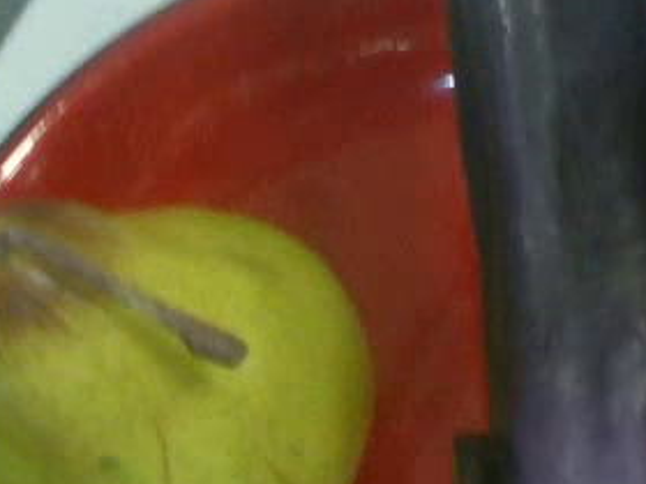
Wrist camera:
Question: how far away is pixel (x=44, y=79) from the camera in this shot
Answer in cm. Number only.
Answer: 34.6

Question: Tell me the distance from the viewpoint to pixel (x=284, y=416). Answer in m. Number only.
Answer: 0.233

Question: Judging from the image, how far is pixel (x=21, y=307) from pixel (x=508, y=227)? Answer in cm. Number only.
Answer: 9.0

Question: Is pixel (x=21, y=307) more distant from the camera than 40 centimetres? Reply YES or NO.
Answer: NO

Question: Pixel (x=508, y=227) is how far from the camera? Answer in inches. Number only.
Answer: 6.9

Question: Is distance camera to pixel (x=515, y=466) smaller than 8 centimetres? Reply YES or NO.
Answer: NO

